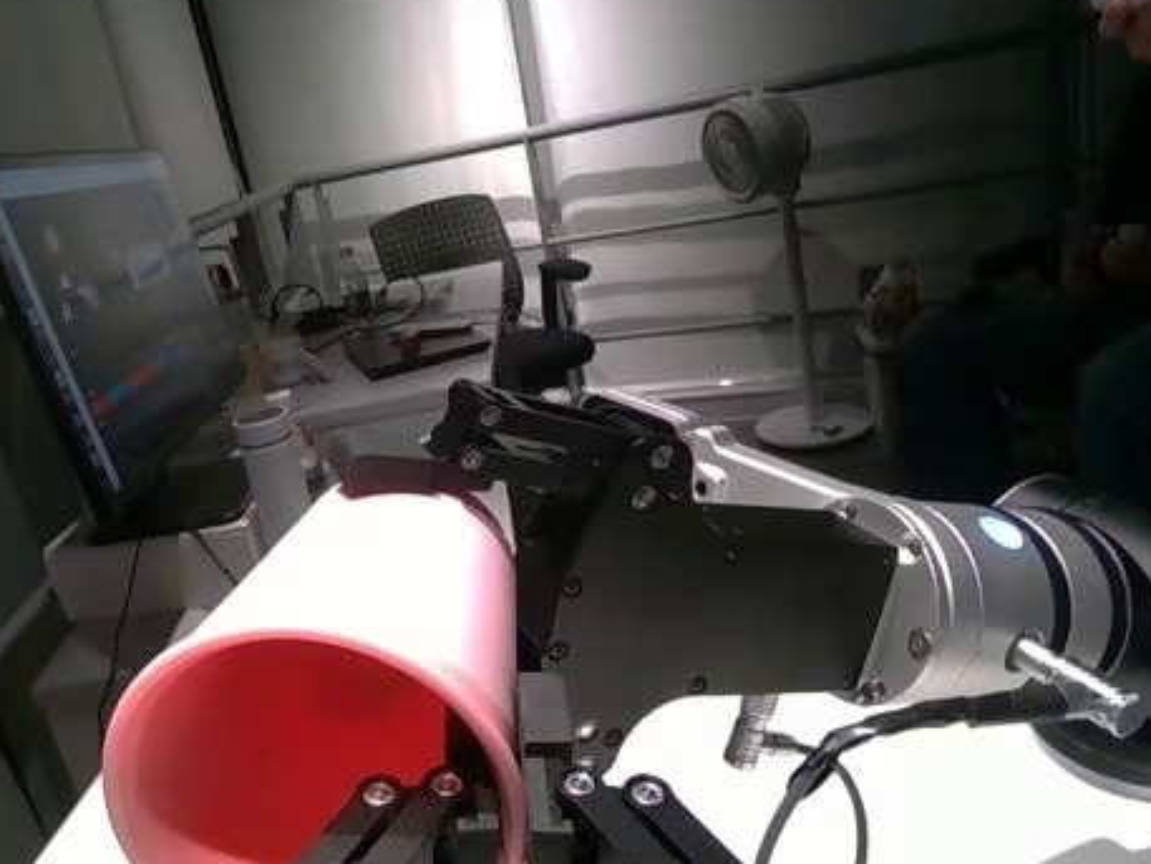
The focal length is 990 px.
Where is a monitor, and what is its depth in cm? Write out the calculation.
Pixel: (84, 235)
Edges: (49, 156), (176, 447)
Size in the image = sqrt((176 - 49)**2 + (447 - 156)**2) = 318 px
Actual size ~ 35.2 cm
Depth = focal length * actual size / size in the image = 990 * 35.2 / 318 = 109.6 cm
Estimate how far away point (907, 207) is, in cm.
291.4
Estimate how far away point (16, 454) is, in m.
1.26
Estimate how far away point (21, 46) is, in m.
1.83
